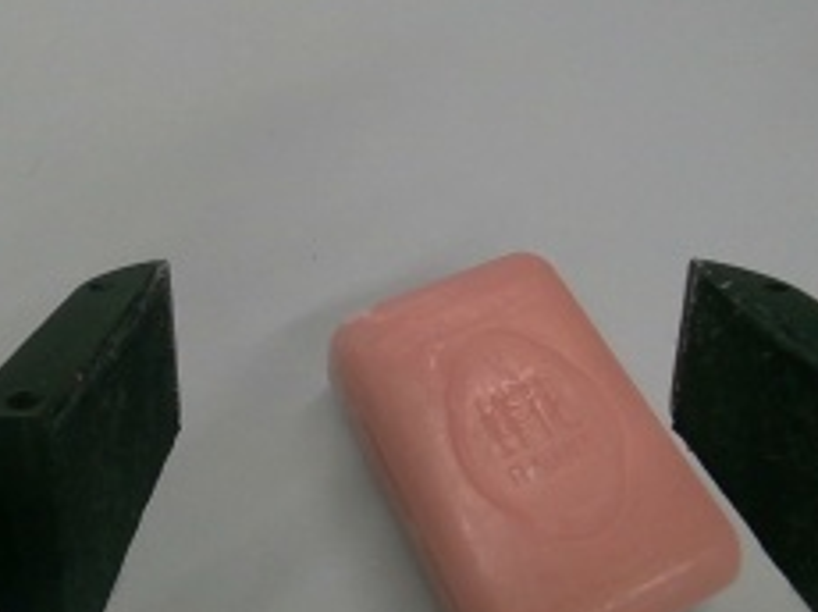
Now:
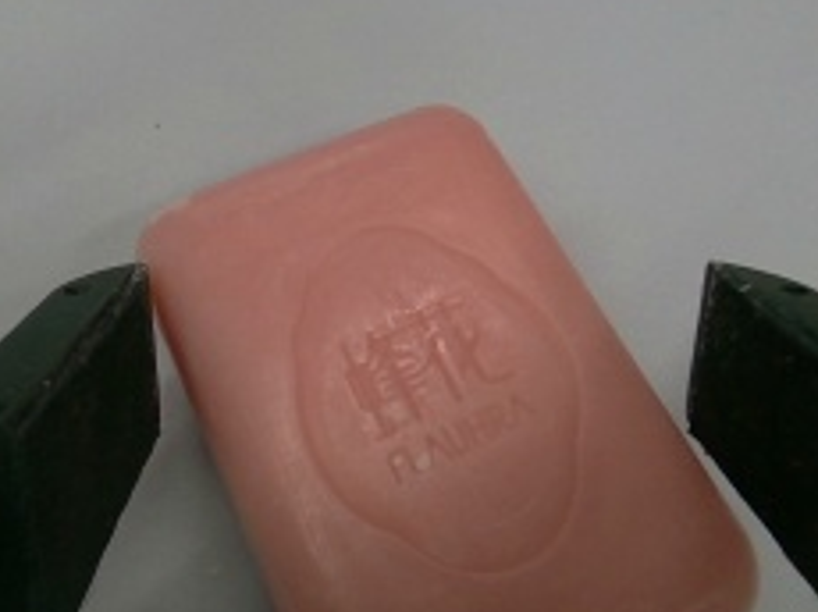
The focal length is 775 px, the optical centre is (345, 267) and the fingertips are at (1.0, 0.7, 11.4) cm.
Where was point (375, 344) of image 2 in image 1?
[496, 401]
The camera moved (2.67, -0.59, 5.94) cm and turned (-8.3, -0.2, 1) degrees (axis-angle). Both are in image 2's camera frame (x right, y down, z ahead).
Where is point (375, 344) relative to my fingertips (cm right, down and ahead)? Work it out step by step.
Same point in image 1: (496, 401)
Lens distortion: small
With the camera's turn undone = (496, 401) rotated by (8.3, 0.2, -1) degrees = (498, 285)
Shift in x = 498 − 375 = 123 px
Pixels from centre = 498 − 345 = 153 px
Depth = (focal length × move right − pixels from centre × move ahead) / shift = (775 × 2.67 − 153 × 5.94) / 123 = (2069.25 − 908.82) / 123 = 1160.43 / 123 = 9.4 cm
Right of the camera = (x − centre x) × depth / focal length = (375 − 345) × 9.4 / 775 = 0.4 cm
Down from the camera = (y − centre y) × depth / focal length = (344 − 267) × 9.4 / 775 = 0.9 cm
From the fingertips = (right, down, depth) − fingertips = (0.4, 0.9, 9.4) − (1.0, 0.7, 11.4) = (-0.6, 0.2, -2.0) cm
Would closing now pinch that exact spot? yes
